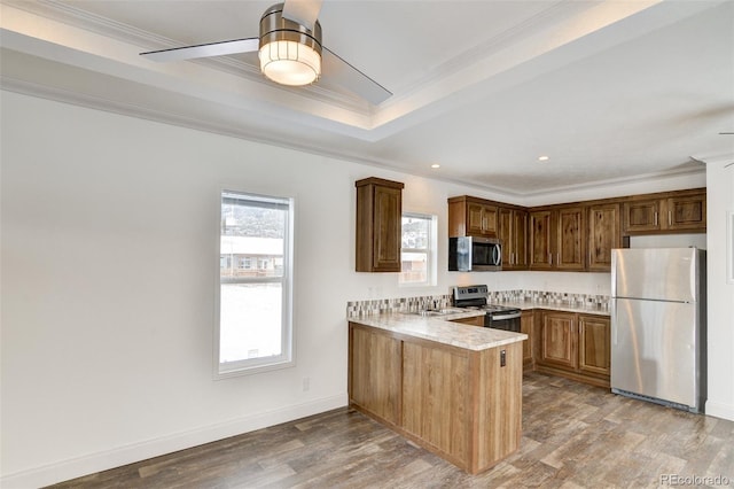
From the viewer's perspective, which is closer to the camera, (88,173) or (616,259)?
(88,173)

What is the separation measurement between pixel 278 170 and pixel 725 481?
14.2 ft

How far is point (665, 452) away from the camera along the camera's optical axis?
307 cm

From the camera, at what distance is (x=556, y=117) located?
3.00 metres

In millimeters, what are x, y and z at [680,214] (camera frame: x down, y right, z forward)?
(-364, 3757, 4434)

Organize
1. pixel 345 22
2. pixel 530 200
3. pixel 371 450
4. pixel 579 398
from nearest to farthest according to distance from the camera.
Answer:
pixel 345 22 → pixel 371 450 → pixel 579 398 → pixel 530 200

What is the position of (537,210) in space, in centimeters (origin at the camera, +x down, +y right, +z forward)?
(-54, 270, 586)

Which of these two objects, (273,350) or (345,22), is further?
(273,350)

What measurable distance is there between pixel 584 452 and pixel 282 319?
2882 millimetres

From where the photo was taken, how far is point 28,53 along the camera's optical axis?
2.01m

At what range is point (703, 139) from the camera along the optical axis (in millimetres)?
3463

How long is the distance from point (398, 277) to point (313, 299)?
1204mm

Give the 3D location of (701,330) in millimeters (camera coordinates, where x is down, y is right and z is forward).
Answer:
(934, 3655, 4047)

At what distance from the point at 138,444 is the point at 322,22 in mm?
3232

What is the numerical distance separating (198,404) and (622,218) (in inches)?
213

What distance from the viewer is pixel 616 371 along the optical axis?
4.47 meters

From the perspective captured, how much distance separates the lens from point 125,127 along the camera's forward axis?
2.85 m

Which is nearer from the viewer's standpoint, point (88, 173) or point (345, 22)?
point (345, 22)

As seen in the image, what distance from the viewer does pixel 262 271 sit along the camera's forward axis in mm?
3584

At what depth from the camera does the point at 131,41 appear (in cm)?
210

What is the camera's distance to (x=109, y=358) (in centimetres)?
276

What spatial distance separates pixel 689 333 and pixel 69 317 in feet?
18.8

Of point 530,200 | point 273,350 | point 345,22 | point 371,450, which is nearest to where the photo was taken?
point 345,22
